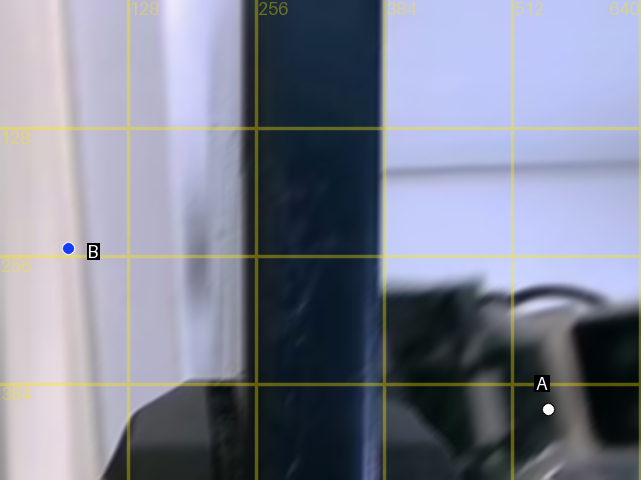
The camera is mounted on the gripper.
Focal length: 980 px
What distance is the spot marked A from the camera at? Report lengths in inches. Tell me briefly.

Maybe 11.6 in.

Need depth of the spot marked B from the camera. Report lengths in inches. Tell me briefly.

It's 9.4 in away.

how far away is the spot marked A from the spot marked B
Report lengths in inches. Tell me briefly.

Around 5.8 in.

